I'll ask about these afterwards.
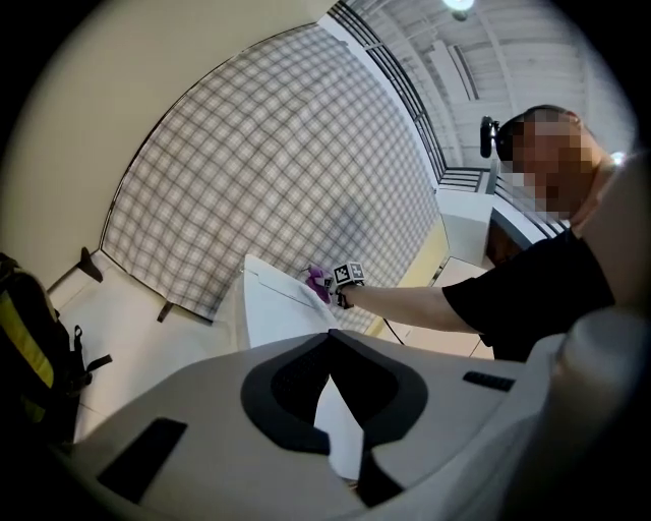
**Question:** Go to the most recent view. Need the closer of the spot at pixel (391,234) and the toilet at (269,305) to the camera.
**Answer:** the toilet at (269,305)

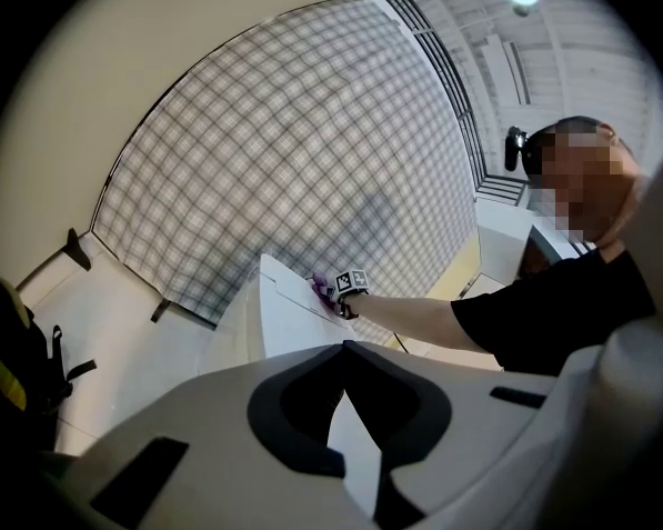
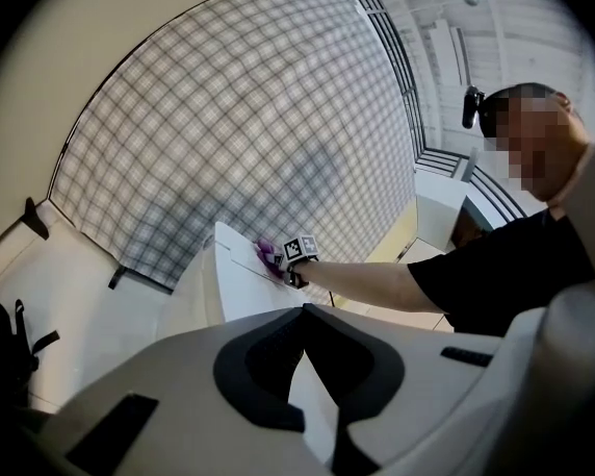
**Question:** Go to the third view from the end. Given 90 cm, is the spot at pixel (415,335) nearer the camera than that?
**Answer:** no

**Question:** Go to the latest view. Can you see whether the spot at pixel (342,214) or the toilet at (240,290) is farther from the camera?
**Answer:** the spot at pixel (342,214)

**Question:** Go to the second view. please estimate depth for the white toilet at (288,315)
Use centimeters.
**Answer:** 36 cm

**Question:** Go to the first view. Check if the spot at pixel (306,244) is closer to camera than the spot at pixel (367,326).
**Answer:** yes

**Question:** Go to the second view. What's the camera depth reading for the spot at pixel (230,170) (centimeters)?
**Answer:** 50 cm

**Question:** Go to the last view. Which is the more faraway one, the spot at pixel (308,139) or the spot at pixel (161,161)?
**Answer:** the spot at pixel (308,139)

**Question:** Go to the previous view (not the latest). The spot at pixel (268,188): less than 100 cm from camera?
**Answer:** yes

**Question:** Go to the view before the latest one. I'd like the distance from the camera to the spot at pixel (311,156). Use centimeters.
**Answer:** 57 cm

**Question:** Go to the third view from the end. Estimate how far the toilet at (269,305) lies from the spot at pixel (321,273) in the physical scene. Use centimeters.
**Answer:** 29 cm

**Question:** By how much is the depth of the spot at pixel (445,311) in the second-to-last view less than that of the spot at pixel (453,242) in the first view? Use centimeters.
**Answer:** 224 cm

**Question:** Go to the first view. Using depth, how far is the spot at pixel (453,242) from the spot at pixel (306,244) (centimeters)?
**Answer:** 317 cm

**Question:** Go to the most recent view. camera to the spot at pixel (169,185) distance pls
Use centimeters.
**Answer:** 47 cm

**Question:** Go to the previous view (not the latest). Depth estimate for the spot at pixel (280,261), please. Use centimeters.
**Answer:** 69 cm

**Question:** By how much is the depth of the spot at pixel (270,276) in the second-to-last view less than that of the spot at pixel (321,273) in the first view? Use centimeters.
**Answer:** 19 cm

